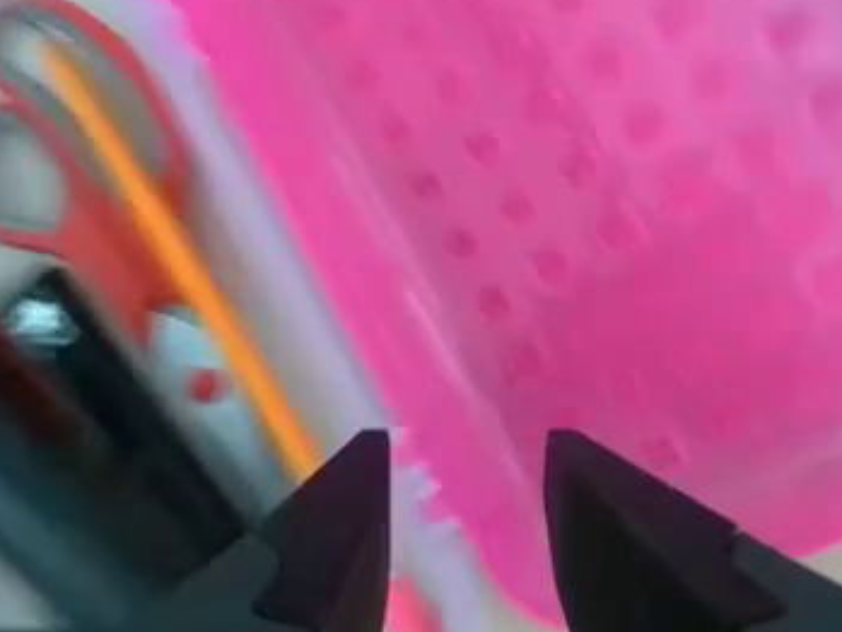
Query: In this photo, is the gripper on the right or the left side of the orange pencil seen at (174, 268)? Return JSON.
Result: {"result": "right"}
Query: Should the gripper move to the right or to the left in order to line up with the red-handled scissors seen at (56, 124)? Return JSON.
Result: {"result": "left"}
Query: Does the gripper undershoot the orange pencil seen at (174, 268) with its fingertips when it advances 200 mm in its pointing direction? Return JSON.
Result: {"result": false}
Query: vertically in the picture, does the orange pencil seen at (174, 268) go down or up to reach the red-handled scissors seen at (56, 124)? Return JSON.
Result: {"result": "up"}
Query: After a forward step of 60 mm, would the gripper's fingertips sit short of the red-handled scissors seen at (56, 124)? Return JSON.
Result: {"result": true}
